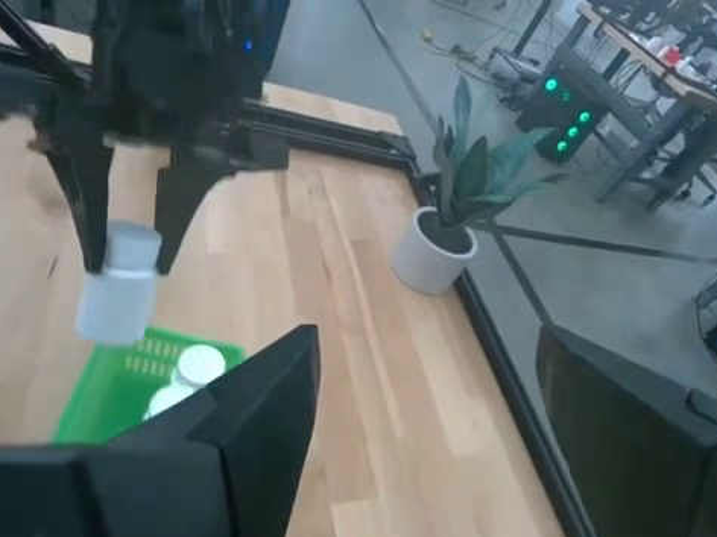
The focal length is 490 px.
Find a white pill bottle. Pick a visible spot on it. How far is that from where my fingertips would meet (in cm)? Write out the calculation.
Where the fingertips would meet: pixel (421, 357), depth ≈ 10.9 cm
White pill bottle: pixel (114, 298), depth ≈ 29.1 cm
Ahead = object depth − fingertip depth = 29.1 − 10.9 = 18.2 cm
Right of the fingertips ≈ -16.4 cm
Down from the fingertips ≈ -0.4 cm
Total distance = √(ahead² + right² + down²) = √(18.2² + (-16.4)² + (-0.4)²) = 24.5 cm
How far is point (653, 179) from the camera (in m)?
3.636
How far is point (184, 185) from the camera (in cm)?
30.1
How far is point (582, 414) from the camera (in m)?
0.078
